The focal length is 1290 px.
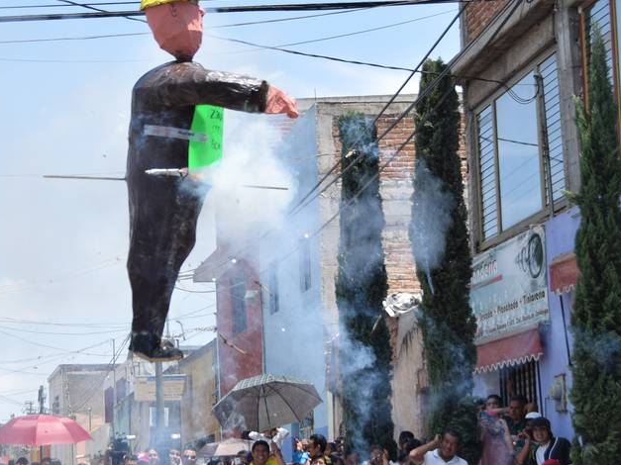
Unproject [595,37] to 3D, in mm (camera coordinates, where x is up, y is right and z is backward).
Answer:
(1793, 2613, -12111)

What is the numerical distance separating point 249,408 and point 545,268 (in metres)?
4.37

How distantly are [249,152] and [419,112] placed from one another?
8696 millimetres

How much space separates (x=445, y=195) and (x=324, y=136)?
10627 mm

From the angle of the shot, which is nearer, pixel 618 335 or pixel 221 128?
pixel 221 128

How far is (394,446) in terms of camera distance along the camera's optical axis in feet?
55.5

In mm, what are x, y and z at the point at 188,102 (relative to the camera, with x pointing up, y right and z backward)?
(590, -552, -5855)

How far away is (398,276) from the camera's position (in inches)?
1079

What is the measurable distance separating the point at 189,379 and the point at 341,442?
13871mm

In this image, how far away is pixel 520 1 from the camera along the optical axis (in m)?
16.6

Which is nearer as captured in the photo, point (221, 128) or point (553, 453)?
point (221, 128)

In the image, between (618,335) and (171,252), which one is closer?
(171,252)

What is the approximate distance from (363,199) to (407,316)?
5.25 metres

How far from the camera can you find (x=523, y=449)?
13.7 meters

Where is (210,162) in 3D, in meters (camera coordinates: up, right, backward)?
(0.32, -0.45, -5.87)

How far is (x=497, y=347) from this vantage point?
1842 cm

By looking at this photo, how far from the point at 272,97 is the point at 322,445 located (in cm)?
1074

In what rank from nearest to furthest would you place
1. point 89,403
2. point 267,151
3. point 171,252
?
point 171,252, point 267,151, point 89,403

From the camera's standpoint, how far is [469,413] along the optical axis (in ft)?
50.2

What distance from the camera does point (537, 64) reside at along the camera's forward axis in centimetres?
1786

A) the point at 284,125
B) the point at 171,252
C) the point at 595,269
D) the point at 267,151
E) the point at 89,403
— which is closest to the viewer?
the point at 171,252

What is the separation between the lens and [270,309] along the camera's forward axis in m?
25.9

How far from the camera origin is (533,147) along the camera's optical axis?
59.2 feet
